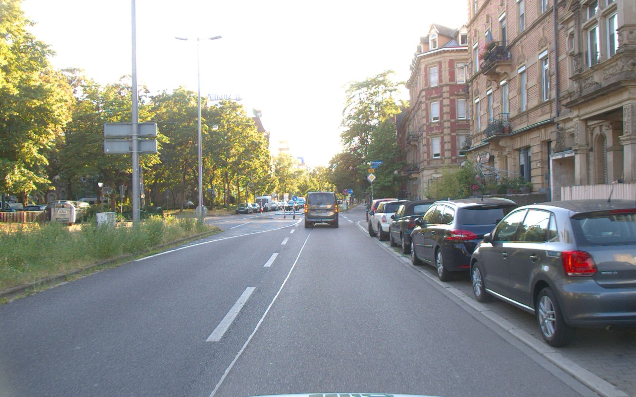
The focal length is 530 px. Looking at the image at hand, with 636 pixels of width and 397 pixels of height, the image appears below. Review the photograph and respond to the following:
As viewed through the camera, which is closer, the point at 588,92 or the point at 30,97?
the point at 588,92

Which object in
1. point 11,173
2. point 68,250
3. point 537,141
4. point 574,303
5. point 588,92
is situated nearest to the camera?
point 574,303

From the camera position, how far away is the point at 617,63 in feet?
52.4

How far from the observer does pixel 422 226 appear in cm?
1224

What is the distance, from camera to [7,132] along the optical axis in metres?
33.9

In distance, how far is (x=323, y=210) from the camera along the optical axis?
28201 millimetres

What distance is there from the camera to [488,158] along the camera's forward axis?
3301cm

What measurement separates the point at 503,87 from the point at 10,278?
2728 cm

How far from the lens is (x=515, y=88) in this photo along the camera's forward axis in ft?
92.3

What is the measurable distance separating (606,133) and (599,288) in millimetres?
16030

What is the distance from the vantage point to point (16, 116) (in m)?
32.7

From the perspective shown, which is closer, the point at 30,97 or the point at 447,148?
the point at 30,97

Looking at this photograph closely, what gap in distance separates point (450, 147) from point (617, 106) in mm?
38367

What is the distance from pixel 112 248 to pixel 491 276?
28.9 feet

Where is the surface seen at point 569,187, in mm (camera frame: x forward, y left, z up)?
(18774, -8651, 255)

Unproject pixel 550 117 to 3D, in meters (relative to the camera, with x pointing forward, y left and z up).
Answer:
(23.52, -9.99, 3.27)

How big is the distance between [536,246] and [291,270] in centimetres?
683

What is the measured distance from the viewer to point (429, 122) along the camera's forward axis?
55.7 m

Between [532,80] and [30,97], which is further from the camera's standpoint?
[30,97]

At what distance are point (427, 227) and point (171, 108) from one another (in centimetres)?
6153

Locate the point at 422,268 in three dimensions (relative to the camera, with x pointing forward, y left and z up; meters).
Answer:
(12.25, -2.28, -1.60)

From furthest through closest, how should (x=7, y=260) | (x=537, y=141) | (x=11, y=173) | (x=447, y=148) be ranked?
1. (x=447, y=148)
2. (x=11, y=173)
3. (x=537, y=141)
4. (x=7, y=260)

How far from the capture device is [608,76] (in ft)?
54.7
